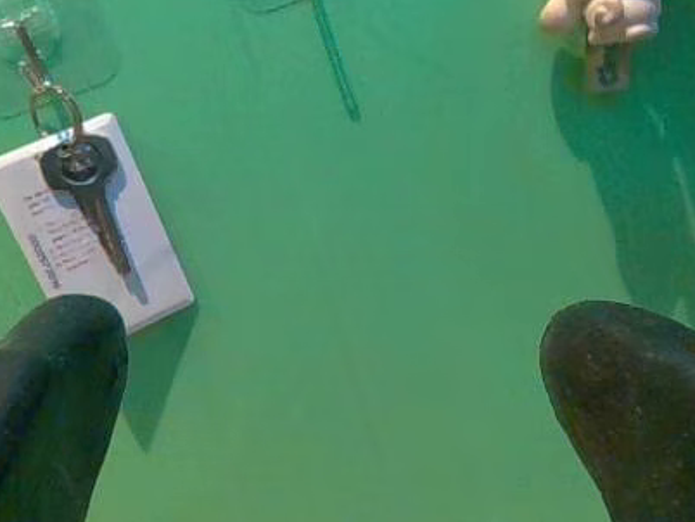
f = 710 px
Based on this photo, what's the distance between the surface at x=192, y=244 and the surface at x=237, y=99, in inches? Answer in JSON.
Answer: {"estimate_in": 2.3}
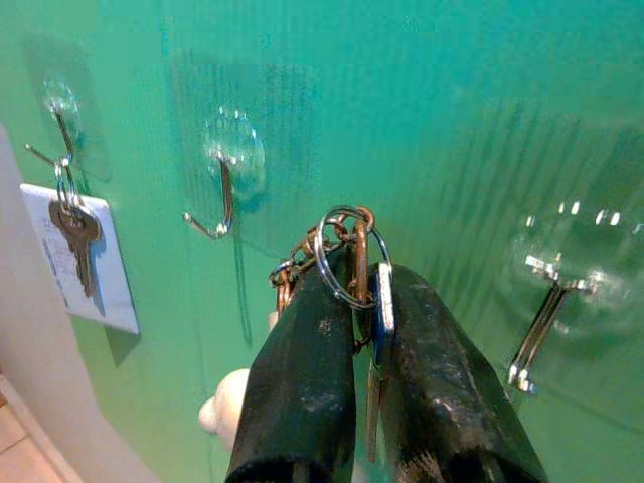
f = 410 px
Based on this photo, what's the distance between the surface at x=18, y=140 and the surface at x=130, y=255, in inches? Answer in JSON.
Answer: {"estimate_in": 3.4}
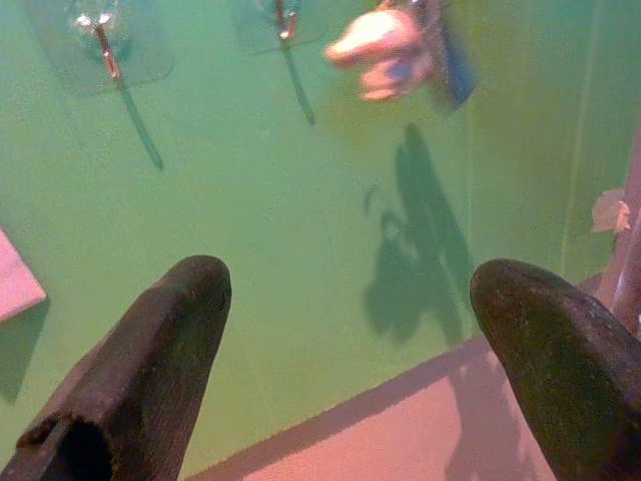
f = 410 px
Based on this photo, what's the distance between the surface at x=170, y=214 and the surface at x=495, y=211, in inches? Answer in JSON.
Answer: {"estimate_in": 9.9}
